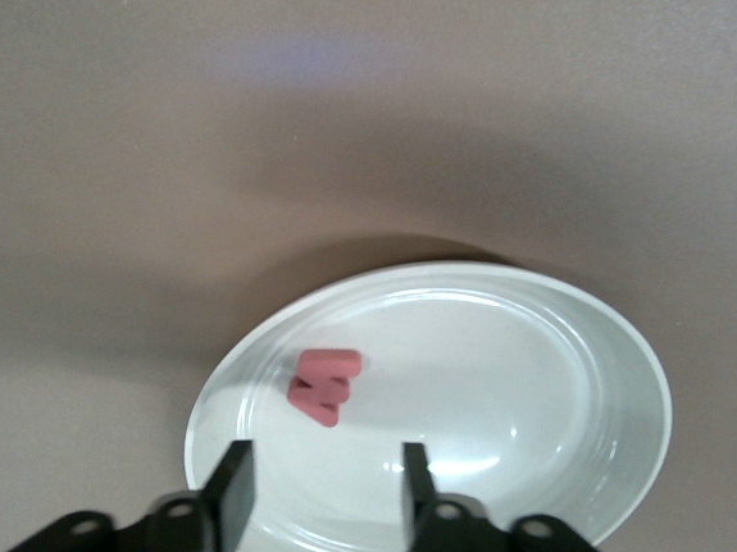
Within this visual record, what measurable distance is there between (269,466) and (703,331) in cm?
19.8

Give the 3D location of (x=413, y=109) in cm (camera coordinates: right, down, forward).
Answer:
(1.4, -5.4, 16.1)

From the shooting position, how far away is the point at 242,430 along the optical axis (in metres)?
0.208

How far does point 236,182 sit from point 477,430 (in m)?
0.149

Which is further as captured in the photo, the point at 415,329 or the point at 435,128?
the point at 415,329

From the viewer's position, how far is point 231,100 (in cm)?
15.7

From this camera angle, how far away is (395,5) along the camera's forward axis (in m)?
0.147

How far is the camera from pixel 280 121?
0.527 ft

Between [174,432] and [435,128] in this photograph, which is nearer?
[435,128]

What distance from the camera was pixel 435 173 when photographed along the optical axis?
171 mm

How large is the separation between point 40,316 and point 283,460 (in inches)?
4.59

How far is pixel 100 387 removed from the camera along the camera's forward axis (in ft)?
0.673

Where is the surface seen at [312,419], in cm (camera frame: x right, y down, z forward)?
(-2.4, 6.2, 21.2)

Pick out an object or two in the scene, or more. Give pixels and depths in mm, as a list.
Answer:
- beige plate (564,365): 205 mm

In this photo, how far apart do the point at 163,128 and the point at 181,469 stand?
0.520ft

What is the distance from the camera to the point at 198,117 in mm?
158

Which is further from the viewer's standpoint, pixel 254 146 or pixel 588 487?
pixel 588 487

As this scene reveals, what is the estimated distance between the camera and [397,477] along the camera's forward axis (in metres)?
0.234
